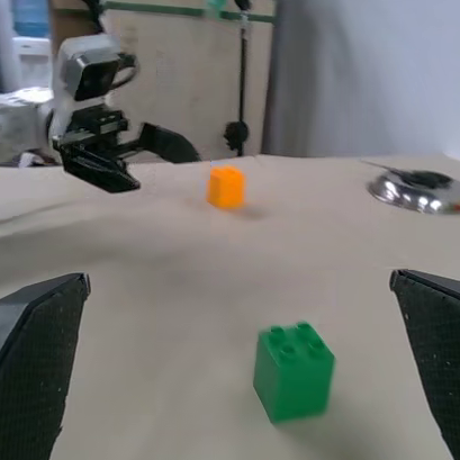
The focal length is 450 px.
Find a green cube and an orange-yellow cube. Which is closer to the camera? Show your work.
Green cube: pixel (294, 361), depth ≈ 22.3 cm
Orange-yellow cube: pixel (226, 183), depth ≈ 50.7 cm
Compare the depths: 22.3 < 50.7
Closer to the camera: green cube
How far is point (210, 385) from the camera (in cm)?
25.6
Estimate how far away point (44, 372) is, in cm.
7.7
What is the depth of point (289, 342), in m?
0.236
